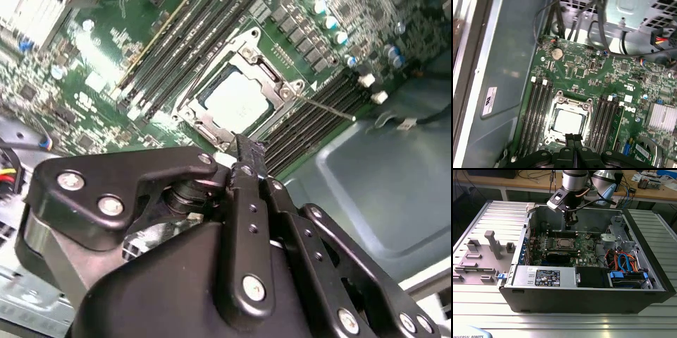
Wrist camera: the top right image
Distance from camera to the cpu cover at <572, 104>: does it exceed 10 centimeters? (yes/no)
Yes

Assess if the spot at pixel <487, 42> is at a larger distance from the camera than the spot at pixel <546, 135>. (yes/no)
No

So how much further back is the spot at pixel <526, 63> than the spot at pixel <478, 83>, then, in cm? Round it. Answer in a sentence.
The distance from the camera to the spot at pixel <526, 63> exceeds that to the spot at pixel <478, 83> by 13 centimeters.

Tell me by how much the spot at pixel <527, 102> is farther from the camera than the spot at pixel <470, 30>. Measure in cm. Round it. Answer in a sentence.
Relative to the camera, the spot at pixel <527, 102> is deeper than the spot at pixel <470, 30> by 15 centimeters.

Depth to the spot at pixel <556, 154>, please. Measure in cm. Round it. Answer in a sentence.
The depth of the spot at pixel <556, 154> is 11 centimeters.

